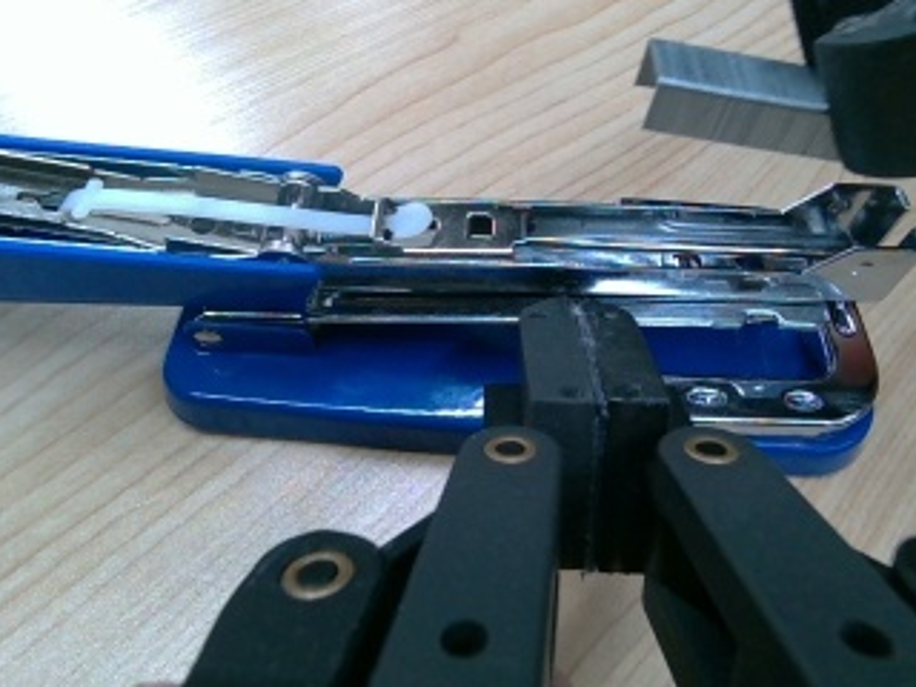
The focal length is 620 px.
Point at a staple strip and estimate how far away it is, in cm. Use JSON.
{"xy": [731, 93], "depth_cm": 8.6}
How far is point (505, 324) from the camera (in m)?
0.108
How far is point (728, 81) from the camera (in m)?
0.088
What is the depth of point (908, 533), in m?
0.116
